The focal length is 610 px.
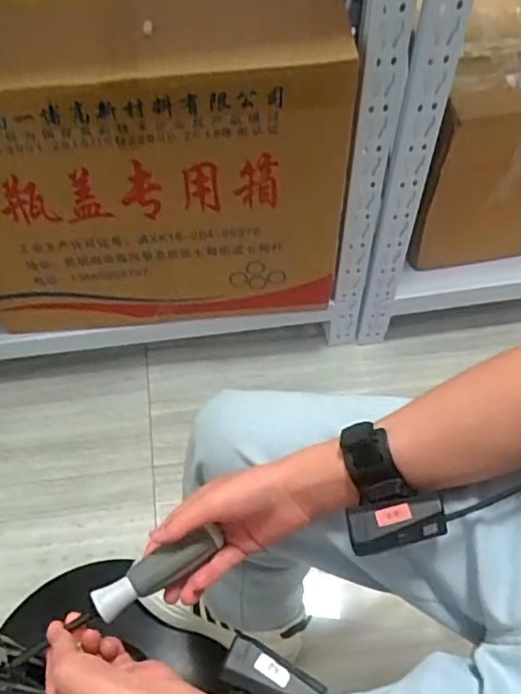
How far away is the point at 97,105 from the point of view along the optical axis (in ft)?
2.486

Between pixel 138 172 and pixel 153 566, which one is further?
pixel 138 172

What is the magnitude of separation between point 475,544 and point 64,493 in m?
0.830

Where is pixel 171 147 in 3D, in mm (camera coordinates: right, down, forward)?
(-116, -254, 817)

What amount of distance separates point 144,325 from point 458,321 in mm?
597

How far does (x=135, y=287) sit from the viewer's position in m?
1.046

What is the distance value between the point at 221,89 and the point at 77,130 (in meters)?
0.190

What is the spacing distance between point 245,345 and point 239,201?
0.400 m

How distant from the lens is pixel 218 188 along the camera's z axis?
0.876 meters

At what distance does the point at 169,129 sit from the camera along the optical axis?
2.608 feet

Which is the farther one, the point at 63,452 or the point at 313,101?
the point at 63,452

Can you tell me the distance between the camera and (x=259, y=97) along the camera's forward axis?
0.766 meters

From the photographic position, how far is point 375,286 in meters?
1.103

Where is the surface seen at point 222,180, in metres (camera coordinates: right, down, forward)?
(-0.053, -0.224, 0.863)

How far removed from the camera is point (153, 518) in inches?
41.77

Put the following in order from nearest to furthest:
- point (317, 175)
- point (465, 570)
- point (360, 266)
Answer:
point (465, 570), point (317, 175), point (360, 266)

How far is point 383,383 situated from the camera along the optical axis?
1.228 m

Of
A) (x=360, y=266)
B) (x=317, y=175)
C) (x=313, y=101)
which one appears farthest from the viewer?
(x=360, y=266)

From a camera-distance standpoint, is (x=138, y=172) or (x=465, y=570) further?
(x=138, y=172)

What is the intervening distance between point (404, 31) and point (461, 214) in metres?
0.335

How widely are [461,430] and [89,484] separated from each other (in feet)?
2.709

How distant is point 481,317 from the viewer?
47.39 inches

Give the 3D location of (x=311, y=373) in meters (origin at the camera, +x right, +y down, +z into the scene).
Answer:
(0.102, 0.055, 1.241)
